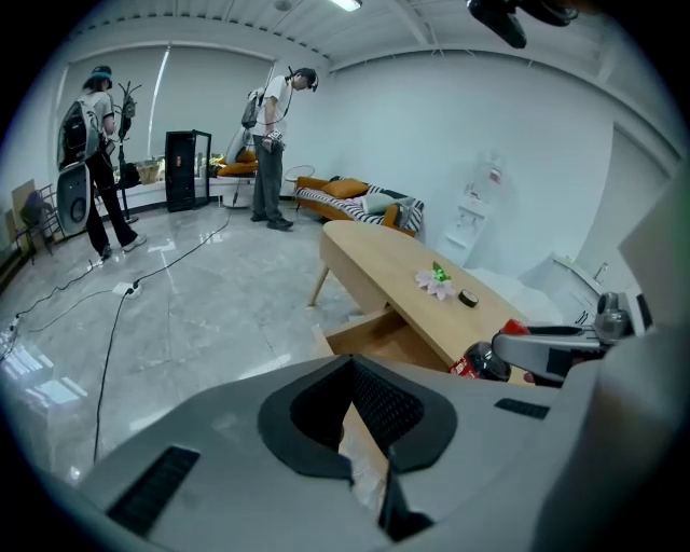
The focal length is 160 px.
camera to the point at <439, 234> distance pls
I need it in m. about 1.615 m
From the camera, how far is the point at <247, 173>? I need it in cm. about 165.5 cm
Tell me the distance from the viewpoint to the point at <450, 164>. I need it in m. about 1.320 m
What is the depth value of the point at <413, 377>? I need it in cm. about 7.2 cm
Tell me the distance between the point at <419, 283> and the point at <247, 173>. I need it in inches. about 92.0 in
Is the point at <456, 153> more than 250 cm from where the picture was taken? no
